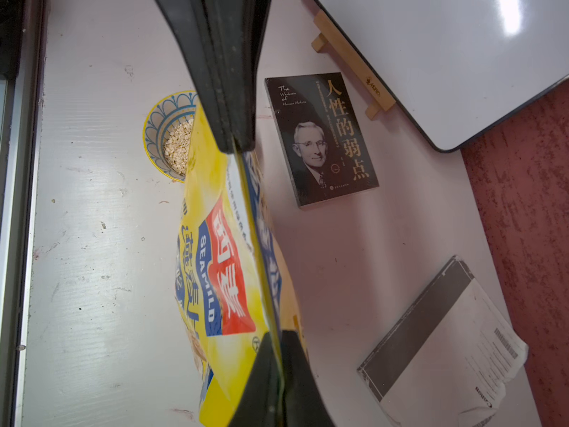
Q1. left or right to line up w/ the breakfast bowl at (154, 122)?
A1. I'm going with left.

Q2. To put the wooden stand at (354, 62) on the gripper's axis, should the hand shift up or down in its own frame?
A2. To aim directly at the wooden stand at (354, 62), the end effector must shift, in its own frame, up.

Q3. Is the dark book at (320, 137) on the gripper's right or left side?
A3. I'm going with right.

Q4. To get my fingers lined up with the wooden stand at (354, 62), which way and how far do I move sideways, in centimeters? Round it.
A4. My estimate is 12 cm to the right.

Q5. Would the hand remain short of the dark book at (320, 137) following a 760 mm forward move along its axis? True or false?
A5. False

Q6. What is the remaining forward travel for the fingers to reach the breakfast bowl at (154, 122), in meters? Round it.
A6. 0.25 m.

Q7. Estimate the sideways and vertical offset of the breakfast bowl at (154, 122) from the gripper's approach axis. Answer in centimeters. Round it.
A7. Go 16 cm to the left and 4 cm up.

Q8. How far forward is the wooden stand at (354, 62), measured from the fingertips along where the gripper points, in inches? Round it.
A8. The wooden stand at (354, 62): 16 in.

